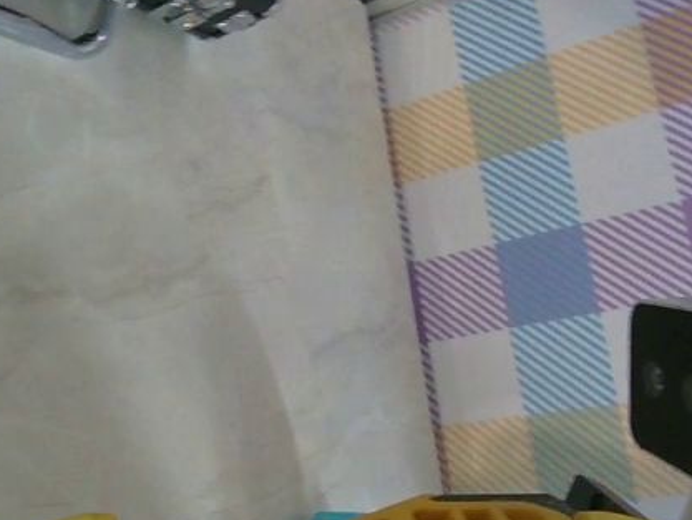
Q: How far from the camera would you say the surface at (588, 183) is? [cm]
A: Estimated at 64cm.
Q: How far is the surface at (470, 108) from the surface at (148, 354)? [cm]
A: Roughly 50cm in a straight line.
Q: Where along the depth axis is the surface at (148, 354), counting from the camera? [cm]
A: The camera is 31cm from the surface at (148, 354).
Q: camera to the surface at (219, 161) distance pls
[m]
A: Its depth is about 0.40m.
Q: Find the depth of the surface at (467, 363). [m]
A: 0.68m, roughly.
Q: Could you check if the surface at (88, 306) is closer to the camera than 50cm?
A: yes
